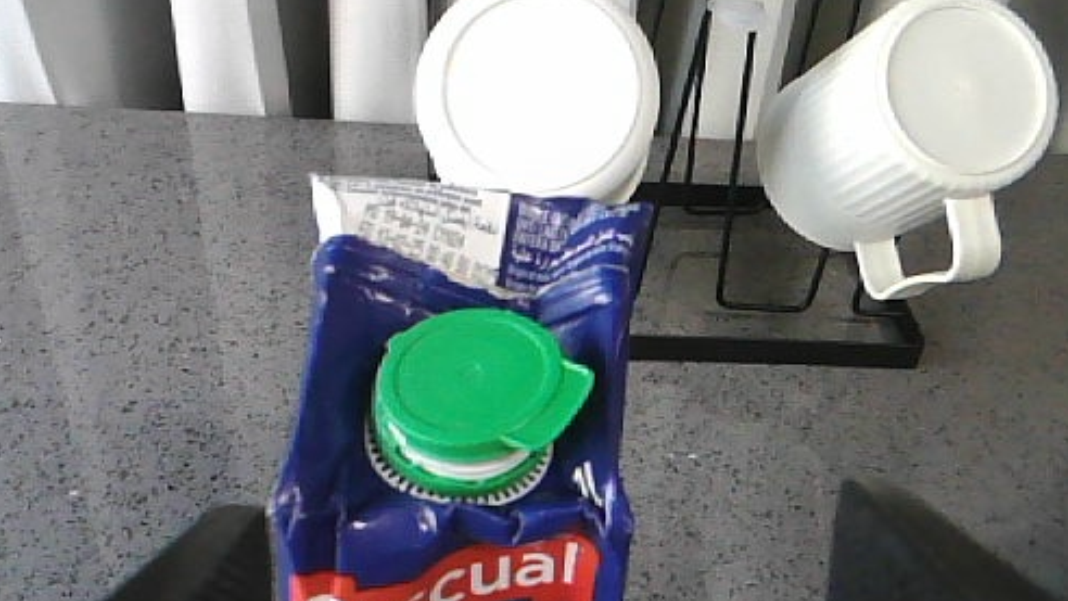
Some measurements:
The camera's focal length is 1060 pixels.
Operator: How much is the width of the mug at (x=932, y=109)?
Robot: Maybe 110 mm.
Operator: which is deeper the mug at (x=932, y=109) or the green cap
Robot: The mug, I'd say.
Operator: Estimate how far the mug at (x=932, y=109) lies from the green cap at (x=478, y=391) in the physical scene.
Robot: 260 mm
